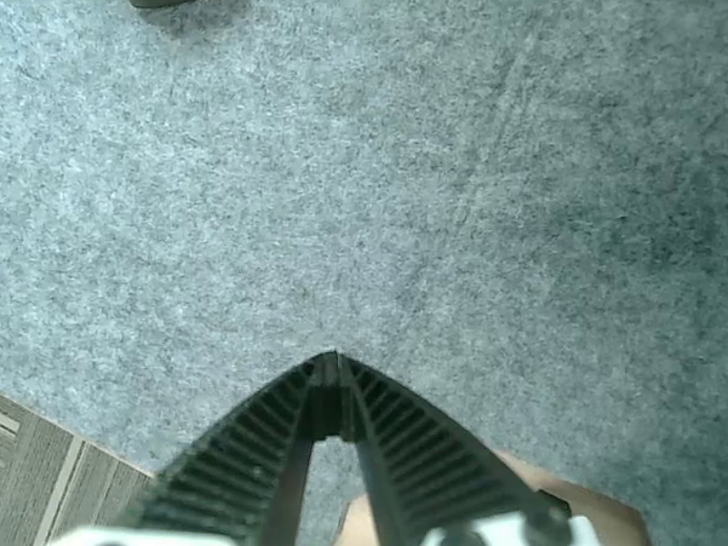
Distance of the point at x=103, y=49 from the lens? Answer in a sentence.
The camera's distance to the point at x=103, y=49 comes out to 10 inches.

Pick the farther one: the point at x=263, y=366 or the point at x=9, y=438. Answer in a sentence.
Of the point at x=263, y=366 and the point at x=9, y=438, the more remote from the camera is the point at x=9, y=438.

Need depth of the point at x=87, y=177 from the camera. Answer in a sentence.
Looking through the camera, the point at x=87, y=177 is about 11 inches away.

What margin of depth does the point at x=548, y=124 have over the point at x=355, y=381? Answer in a sentence.
The depth of the point at x=548, y=124 minus the depth of the point at x=355, y=381 comes out to 4 inches.

How far does the point at x=529, y=337 lie from the point of view of this shot? Answer in a sentence.
In this image, the depth of the point at x=529, y=337 is roughly 9 inches.

How far are the point at x=87, y=177 and the point at x=263, y=366 from each other? Answer in a sentence.
The point at x=87, y=177 and the point at x=263, y=366 sit about 5 inches from each other.

Straight-line distance, the point at x=9, y=438 to the point at x=103, y=49? Answer in a sentence.
Measured in 3D, the distance from the point at x=9, y=438 to the point at x=103, y=49 is 43 inches.

